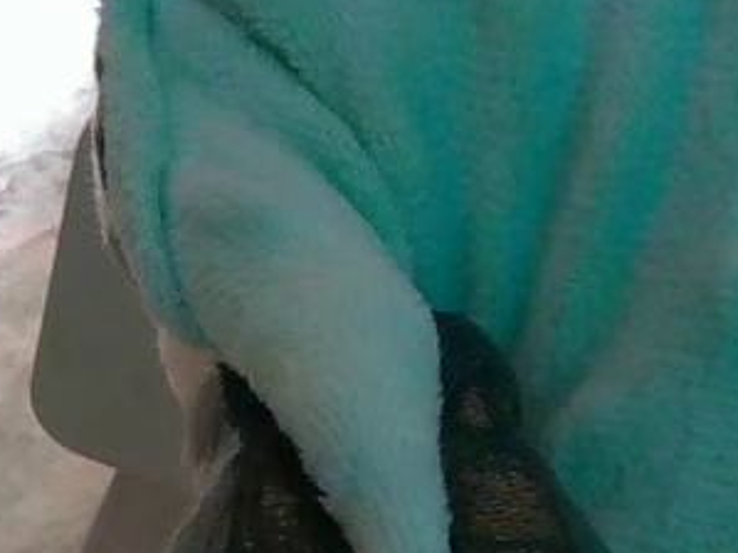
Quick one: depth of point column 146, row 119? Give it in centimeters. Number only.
8.9
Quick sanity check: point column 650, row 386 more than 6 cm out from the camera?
yep
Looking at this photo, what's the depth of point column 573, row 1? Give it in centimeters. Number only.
10.0
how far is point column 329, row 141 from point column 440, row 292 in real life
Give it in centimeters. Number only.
1.9
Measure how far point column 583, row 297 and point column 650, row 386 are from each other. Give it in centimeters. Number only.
1.0
